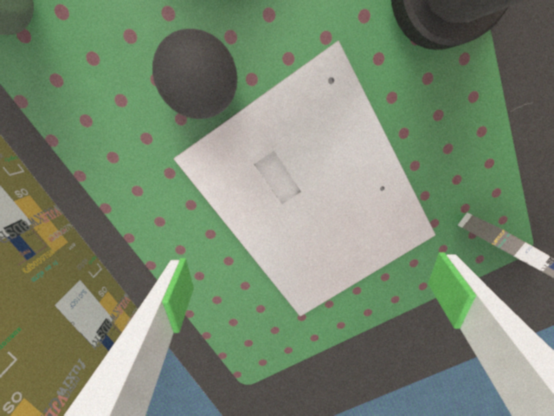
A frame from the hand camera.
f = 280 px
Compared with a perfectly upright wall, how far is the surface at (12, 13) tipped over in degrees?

5°

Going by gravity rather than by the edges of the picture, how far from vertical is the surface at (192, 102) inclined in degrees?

51°

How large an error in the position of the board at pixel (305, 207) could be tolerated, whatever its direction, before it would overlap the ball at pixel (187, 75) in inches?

0.5 in

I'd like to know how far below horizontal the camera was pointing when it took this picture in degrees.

70°

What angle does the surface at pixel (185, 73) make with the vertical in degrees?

84°

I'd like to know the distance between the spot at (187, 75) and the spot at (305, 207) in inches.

5.6 in

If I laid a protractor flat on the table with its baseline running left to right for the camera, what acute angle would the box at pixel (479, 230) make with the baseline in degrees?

28°

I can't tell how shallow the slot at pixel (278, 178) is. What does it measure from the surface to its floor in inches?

0.3 in

